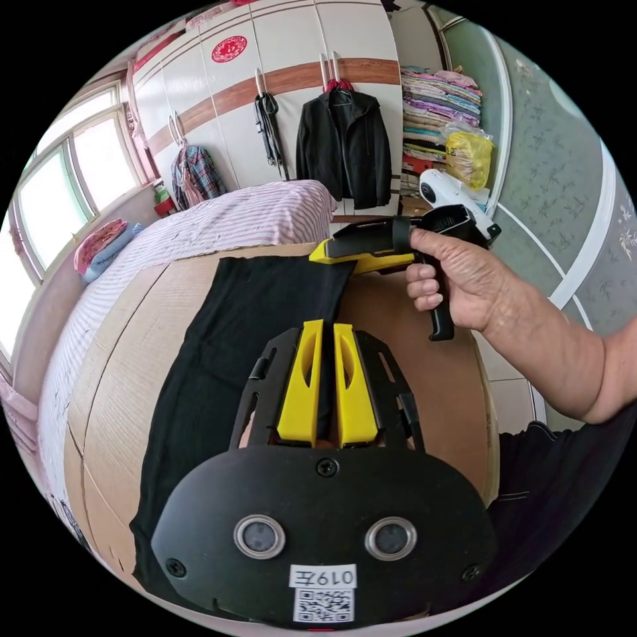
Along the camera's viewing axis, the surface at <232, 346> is 33.0 cm out.
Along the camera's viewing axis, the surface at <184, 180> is 160.9 cm out.
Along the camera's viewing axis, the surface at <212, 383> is 29.2 cm out.
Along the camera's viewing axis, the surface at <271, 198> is 92.5 cm out.
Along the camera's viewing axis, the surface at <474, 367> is 27.8 cm out.
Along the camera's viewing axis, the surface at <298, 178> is 171.7 cm out.
